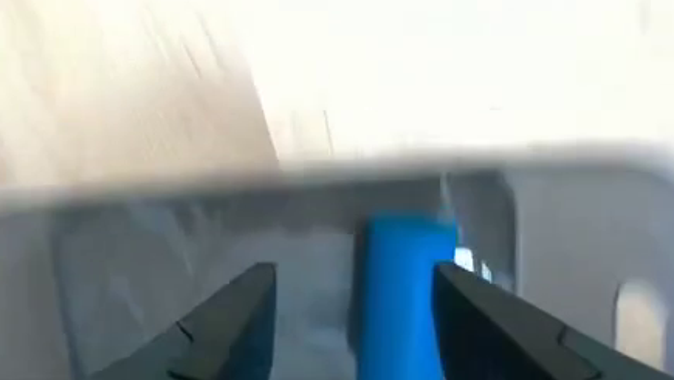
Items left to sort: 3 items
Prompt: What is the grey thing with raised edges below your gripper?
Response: It looks like a grey tray or bin.

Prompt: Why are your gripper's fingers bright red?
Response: They aren't red; they're dark, nearly black.

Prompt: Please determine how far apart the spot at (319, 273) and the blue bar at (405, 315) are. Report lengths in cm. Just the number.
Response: 3.5

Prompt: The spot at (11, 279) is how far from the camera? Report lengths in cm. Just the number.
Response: 18.1

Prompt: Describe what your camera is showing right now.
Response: A blurry view shows the dark tips of my gripper over a grey tray or bin with a bright blue object in it, and a pale, brightly lit surface beyond.

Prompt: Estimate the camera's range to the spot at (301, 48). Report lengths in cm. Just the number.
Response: 17.8

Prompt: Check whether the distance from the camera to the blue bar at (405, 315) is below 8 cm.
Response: no

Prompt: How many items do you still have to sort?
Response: I have 3 items left to sort.

